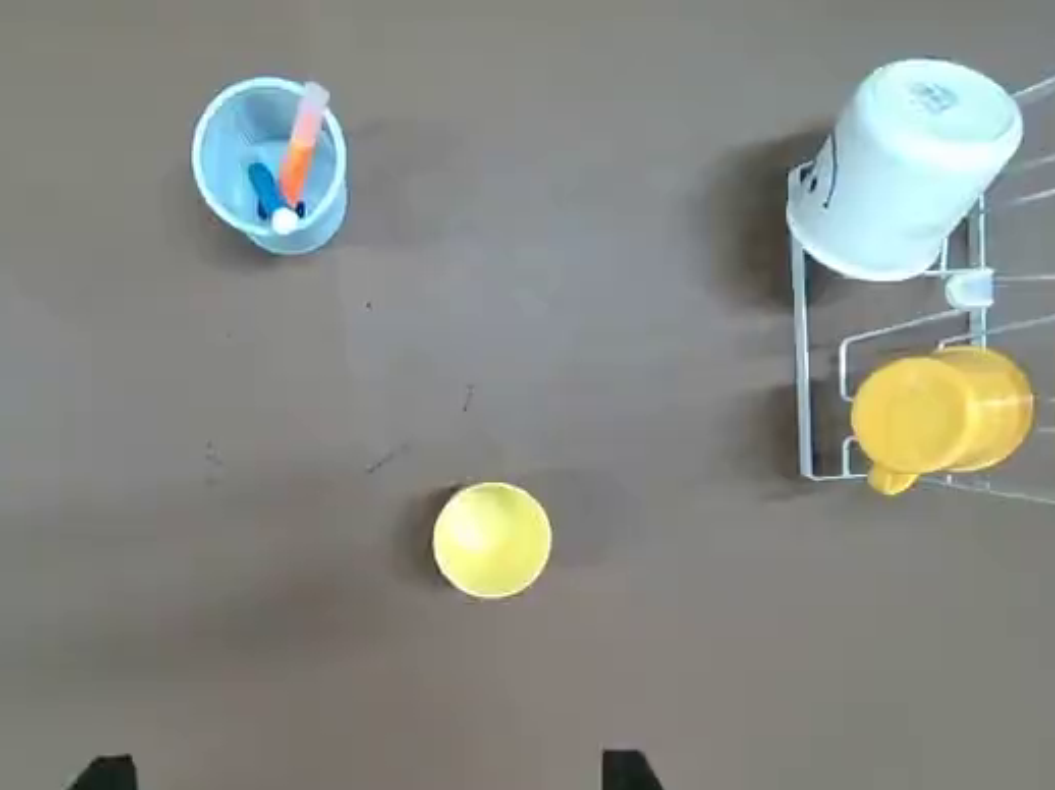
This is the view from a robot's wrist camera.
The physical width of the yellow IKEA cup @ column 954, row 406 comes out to 6 cm.
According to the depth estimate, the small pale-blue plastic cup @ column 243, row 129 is 49 cm from the camera.
